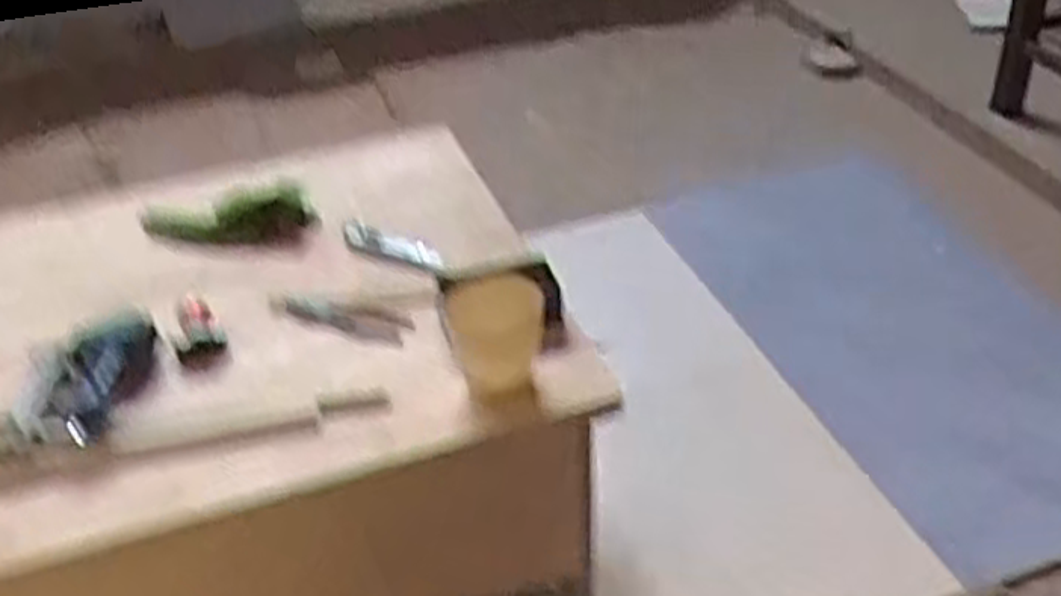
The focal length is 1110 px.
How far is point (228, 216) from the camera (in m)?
1.79
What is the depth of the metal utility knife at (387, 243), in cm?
171.0
